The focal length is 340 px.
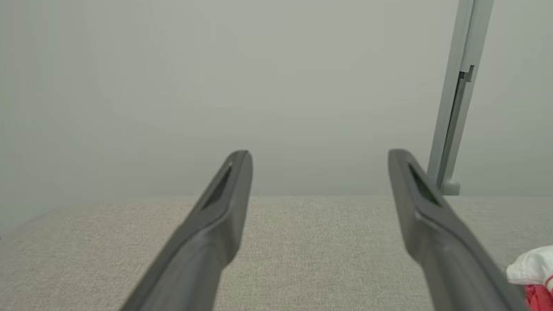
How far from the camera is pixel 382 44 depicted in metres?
0.599

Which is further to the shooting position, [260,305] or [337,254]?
[337,254]

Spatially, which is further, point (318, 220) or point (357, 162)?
point (357, 162)

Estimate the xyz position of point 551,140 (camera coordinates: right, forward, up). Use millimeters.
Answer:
(597, 672, 26)

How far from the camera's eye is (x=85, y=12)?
23.19 inches

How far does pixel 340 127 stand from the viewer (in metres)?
0.671

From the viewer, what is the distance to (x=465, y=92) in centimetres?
63.8

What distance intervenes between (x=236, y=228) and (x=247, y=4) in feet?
1.841

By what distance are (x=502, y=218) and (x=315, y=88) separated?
0.377 metres

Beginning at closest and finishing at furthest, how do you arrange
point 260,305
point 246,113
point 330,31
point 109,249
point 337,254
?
point 260,305
point 337,254
point 109,249
point 330,31
point 246,113

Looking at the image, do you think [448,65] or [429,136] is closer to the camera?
[448,65]

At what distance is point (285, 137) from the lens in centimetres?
68.3

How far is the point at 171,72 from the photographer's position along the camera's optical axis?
0.633m

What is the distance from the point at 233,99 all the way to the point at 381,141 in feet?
0.995

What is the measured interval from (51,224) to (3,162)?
0.395m

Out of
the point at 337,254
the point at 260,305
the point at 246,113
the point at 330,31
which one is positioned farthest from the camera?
the point at 246,113

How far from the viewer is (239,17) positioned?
1.928 ft

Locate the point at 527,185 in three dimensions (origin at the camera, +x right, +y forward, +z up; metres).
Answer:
(0.571, 0.725, -0.076)

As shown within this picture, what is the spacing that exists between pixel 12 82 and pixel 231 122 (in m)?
0.380

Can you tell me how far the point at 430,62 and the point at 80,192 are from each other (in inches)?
28.65

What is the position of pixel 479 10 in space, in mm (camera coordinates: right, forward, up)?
(377, 569, 267)

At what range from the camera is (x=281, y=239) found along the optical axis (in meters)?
0.369

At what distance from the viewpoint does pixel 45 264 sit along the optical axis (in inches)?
14.27
